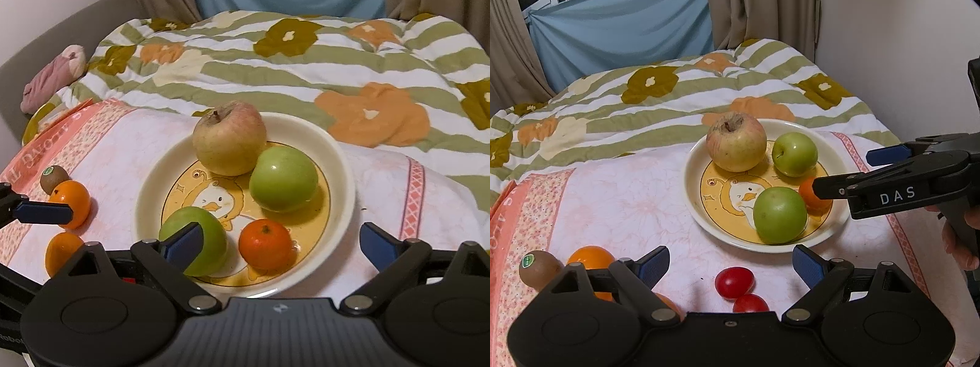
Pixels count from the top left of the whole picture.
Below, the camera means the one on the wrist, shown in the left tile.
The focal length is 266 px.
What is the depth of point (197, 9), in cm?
144.7
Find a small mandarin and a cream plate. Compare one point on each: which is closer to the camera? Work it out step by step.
Small mandarin: pixel (265, 246), depth ≈ 17.7 cm
Cream plate: pixel (341, 172), depth ≈ 21.8 cm
Comparison: 17.7 < 21.8
Answer: small mandarin
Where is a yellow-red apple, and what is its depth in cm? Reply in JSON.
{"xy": [229, 137], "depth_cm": 22.0}
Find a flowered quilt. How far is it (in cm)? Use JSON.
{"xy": [382, 62], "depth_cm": 67.1}
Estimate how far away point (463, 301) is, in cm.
4.8
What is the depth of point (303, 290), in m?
0.183
